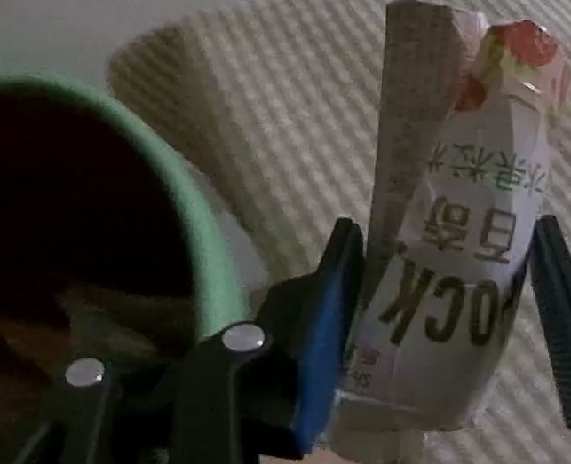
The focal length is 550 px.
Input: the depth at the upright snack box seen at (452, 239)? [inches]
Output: 3.9 in
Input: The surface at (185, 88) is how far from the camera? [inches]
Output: 11.8 in
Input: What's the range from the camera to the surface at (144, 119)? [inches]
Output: 13.0 in
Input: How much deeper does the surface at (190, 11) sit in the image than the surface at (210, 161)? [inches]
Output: 8.5 in
